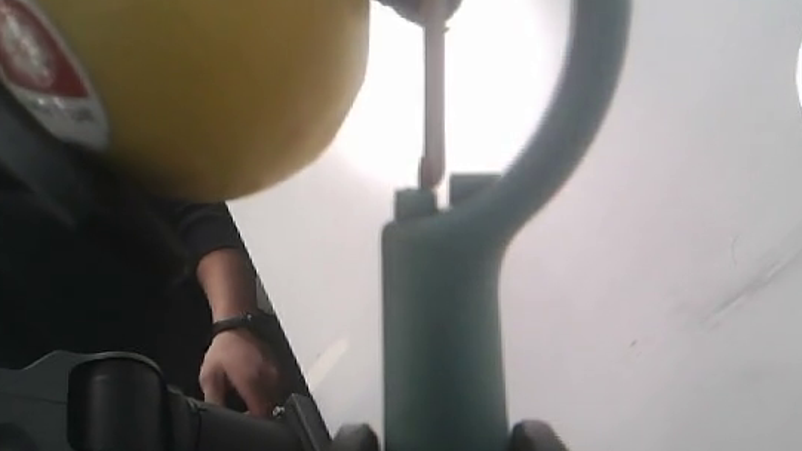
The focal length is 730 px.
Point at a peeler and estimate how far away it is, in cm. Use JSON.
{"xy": [445, 398], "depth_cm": 10.2}
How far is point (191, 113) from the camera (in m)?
0.10
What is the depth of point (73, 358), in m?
0.43
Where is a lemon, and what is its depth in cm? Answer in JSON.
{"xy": [180, 71], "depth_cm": 9.4}
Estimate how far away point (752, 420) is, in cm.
30.7
